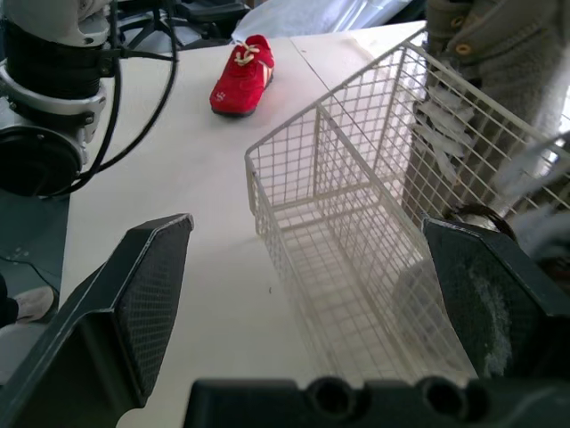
<question>If I'm looking through this camera, how far away is pixel <542, 276>?
A. 63 mm
B. 30 mm</question>
<answer>A.</answer>
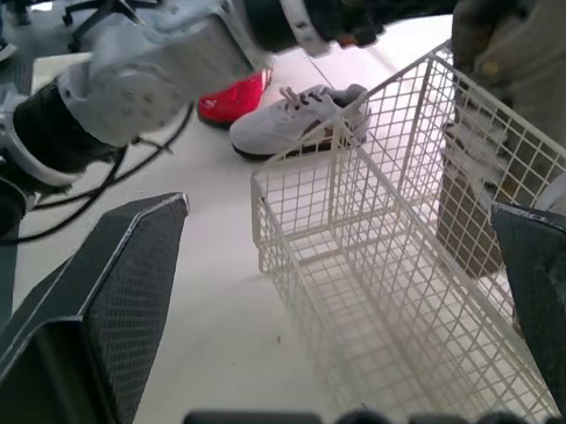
<question>If I'm looking through this camera, how far away is the basket at <369, 297>?
A. 781 mm
B. 382 mm</question>
<answer>B.</answer>
